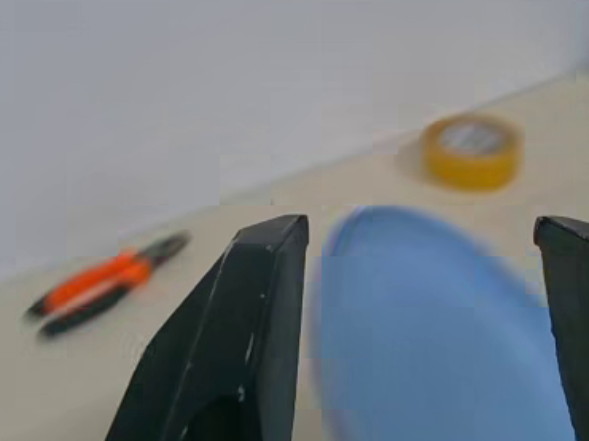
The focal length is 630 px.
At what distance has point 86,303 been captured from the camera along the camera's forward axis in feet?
1.741

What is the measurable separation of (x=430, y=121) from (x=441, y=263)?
0.502m

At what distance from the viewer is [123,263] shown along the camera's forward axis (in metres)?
0.552

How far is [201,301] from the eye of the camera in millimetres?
73

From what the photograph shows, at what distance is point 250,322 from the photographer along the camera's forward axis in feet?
0.227

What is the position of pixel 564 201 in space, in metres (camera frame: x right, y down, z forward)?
(0.276, -0.019, 0.615)

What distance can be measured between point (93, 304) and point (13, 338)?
0.063 m

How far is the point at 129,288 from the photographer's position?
0.548 metres

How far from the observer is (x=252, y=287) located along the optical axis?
2.91 inches

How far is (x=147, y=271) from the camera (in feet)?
1.823

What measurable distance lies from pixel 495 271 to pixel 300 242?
0.744 feet

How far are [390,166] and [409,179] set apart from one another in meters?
0.033

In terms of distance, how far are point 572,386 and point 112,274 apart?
49.7cm

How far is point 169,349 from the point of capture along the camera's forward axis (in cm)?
6.9

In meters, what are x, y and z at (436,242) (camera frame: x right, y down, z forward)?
(0.069, 0.011, 0.297)

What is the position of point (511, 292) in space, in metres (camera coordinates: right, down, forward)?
(0.106, 0.035, 0.297)

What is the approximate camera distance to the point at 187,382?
6.6 centimetres
